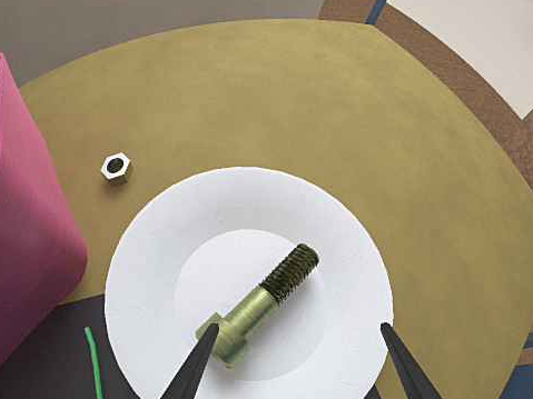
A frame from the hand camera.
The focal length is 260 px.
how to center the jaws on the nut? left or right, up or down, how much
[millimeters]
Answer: 126 millimetres left and 64 millimetres up
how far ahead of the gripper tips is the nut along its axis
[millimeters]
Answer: ~72 millimetres
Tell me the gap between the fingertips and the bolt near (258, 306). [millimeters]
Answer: ~31 millimetres
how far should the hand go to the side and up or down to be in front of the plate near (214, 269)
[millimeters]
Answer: 47 millimetres left and 3 millimetres up
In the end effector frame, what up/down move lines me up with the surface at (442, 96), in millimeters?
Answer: 172 millimetres up
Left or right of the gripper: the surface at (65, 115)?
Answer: Left
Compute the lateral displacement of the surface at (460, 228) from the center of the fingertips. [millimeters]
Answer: 150 millimetres right
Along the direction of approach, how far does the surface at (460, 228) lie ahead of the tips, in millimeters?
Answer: ~126 millimetres
